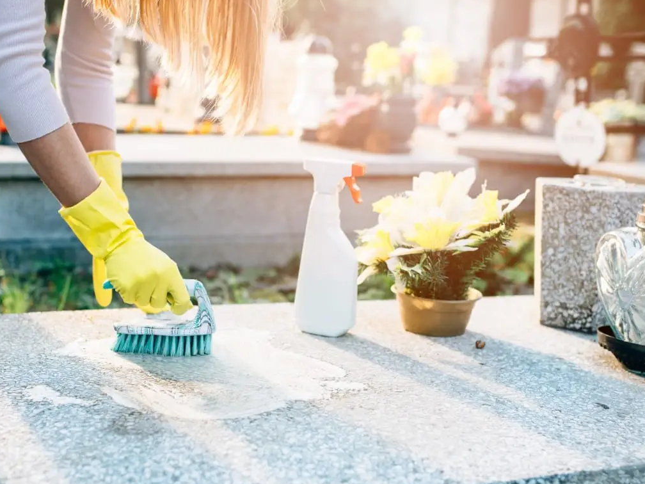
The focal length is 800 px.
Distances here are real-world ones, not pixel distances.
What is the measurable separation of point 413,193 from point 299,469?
79 centimetres

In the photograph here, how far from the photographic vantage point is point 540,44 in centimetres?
1086

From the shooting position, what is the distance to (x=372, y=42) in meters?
12.7

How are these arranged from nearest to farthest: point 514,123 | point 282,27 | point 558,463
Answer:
point 558,463
point 282,27
point 514,123

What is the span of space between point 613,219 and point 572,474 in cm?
80

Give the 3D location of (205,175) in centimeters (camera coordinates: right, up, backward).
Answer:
(-45, 25, -304)

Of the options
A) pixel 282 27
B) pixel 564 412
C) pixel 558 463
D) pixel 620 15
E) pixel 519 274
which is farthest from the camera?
pixel 620 15

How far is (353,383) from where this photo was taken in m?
1.39

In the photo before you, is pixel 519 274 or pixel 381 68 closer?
pixel 519 274

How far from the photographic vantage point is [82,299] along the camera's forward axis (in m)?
2.69

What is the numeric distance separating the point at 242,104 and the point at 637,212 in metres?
0.88

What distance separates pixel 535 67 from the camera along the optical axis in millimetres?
9729

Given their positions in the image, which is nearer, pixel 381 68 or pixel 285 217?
pixel 285 217

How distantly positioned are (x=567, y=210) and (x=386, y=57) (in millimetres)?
2992

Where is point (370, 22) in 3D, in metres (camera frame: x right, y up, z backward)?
(0.86, 3.90, -14.30)

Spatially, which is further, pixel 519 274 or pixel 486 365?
pixel 519 274

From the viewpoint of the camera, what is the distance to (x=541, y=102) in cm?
743

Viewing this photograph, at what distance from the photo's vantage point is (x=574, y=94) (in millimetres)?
4361

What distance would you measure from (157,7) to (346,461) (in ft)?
2.97

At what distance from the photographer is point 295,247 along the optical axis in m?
3.24

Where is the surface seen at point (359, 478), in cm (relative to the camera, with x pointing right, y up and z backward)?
(5, -31, -104)

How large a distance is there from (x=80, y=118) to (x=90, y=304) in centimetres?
110

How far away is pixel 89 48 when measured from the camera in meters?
1.66
